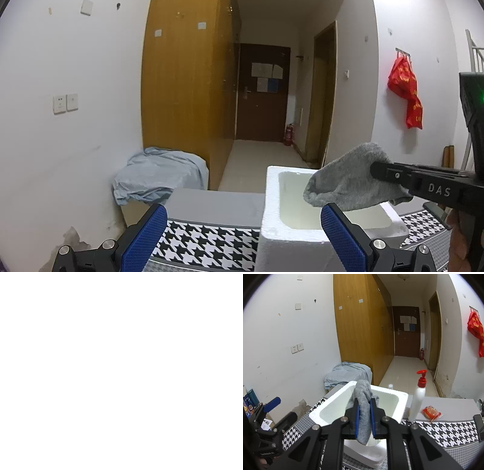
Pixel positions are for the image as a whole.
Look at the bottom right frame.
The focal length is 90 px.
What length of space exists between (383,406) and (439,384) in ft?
6.01

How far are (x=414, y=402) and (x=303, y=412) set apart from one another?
1.27m

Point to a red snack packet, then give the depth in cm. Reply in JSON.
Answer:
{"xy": [431, 413], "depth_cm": 27.4}

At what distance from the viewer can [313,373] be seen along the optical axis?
1.13m

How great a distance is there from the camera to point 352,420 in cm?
7.3

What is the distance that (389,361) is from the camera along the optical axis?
2.67 metres

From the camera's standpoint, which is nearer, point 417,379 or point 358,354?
point 358,354

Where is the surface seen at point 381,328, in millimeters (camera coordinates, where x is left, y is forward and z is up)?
(-346, 1701, 871)

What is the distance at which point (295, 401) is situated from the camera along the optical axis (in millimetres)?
873

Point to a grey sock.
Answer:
[363, 419]

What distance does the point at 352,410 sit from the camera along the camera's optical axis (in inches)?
3.52

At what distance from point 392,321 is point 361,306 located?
7.704 ft

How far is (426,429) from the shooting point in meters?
0.23

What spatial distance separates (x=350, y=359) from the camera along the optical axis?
1.56m

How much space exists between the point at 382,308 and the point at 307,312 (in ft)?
5.12

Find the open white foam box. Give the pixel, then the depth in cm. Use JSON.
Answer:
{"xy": [402, 396], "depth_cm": 20.3}

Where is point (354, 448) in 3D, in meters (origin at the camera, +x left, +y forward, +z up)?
(0.014, 0.106, -0.114)

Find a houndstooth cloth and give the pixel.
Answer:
(448, 430)

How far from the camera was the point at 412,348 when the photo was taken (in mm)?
3228

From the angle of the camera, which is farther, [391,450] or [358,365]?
[358,365]

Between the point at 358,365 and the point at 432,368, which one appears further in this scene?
the point at 432,368
